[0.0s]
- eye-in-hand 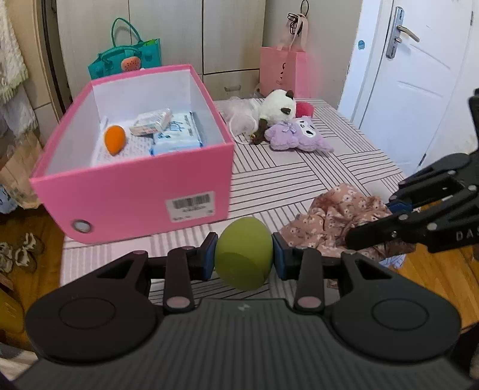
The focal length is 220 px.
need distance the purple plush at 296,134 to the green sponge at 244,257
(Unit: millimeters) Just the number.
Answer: 293
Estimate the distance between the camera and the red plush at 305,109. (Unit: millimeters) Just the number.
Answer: 442
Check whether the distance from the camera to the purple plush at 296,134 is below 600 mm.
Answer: Yes.
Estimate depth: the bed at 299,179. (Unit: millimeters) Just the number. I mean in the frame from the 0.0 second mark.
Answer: 334
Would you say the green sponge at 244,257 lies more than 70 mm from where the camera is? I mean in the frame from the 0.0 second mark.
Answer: Yes.
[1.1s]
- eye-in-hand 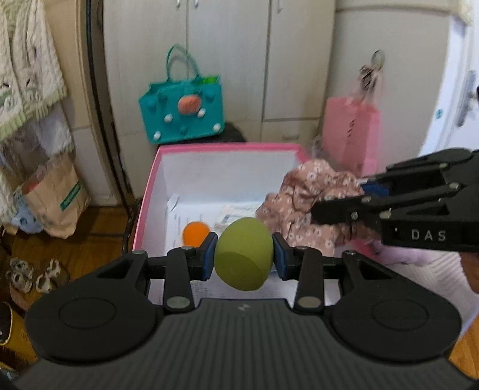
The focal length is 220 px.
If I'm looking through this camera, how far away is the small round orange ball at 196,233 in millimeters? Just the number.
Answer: 273
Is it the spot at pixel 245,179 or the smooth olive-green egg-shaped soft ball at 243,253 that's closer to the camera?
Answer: smooth olive-green egg-shaped soft ball at 243,253
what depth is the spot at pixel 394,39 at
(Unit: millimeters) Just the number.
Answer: 546
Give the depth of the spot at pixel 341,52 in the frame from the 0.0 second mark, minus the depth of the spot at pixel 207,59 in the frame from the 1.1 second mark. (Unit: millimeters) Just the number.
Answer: -196
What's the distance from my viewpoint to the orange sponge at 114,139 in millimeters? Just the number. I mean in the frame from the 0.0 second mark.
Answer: 326
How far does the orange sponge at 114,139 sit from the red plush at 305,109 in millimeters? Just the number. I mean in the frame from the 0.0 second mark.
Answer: 375
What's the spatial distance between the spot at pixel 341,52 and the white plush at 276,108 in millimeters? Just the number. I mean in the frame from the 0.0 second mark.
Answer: 493
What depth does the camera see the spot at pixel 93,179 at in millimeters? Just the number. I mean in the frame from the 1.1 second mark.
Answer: 1101
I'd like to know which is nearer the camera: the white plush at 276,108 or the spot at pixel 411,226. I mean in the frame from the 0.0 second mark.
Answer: spot at pixel 411,226
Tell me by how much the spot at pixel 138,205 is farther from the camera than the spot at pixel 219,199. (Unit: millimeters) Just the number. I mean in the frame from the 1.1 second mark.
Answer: 720
